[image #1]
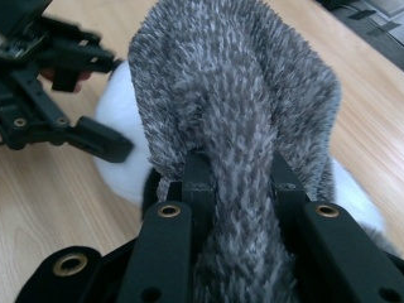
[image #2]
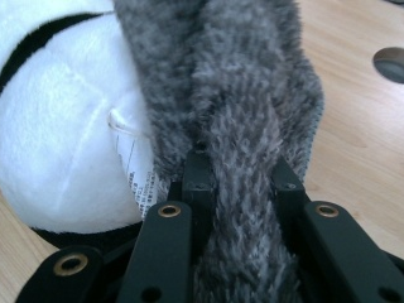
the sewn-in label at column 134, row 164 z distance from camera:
10.8 cm
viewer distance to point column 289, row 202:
7.7 cm
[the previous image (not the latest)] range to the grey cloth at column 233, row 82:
9.6 cm
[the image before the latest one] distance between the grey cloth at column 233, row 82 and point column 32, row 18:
16.2 cm
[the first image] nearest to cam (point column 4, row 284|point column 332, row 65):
Point column 4, row 284
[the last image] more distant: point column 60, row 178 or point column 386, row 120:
Point column 386, row 120
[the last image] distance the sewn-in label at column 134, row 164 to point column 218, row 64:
5.0 cm
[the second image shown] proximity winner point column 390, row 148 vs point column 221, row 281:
Point column 221, row 281
